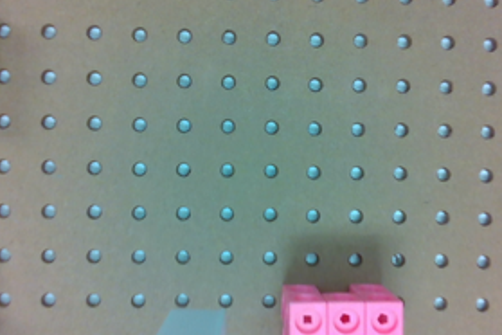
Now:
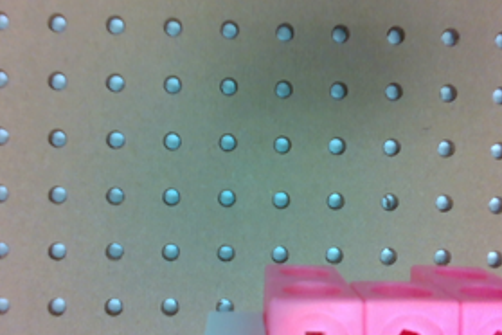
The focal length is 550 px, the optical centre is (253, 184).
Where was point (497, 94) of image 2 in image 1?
[483, 175]
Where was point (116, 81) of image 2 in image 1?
[183, 168]
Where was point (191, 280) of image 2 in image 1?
[241, 322]
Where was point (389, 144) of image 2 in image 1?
[397, 214]
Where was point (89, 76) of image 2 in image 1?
[162, 164]
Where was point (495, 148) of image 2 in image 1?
[483, 217]
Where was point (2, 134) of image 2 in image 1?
[95, 209]
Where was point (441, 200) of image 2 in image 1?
[439, 258]
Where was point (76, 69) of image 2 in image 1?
[153, 159]
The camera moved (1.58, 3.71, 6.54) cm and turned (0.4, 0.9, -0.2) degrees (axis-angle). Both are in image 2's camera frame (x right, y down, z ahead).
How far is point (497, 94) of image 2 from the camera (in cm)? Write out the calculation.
Match in image 1: (483, 175)
Lens distortion: small
With the camera's turn undone = (483, 175) rotated by (-0.4, -0.9, 0.2) degrees = (473, 180)
Disparity in y = 180 - 94 = 86 px
Pixels from centre = 180 - 184 = -4 px
Depth = (focal length * move down - pixels from centre * move ahead) / disparity = (550 * 3.71 - (-4) * 6.54) / 86 = (2040.5 - (-26.16)) / 86 = 2066.66 / 86 = 24.0 cm
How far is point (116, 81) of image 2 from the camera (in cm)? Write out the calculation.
Match in image 1: (183, 168)
Lens distortion: small
With the camera's turn undone = (183, 168) rotated by (-0.4, -0.9, 0.2) degrees = (174, 172)
Disparity in y = 172 - 81 = 91 px
Pixels from centre = 172 - 184 = -12 px
Depth = (focal length * move down - pixels from centre * move ahead) / disparity = (550 * 3.71 - (-12) * 6.54) / 91 = (2040.5 - (-78.48)) / 91 = 2118.98 / 91 = 23.3 cm
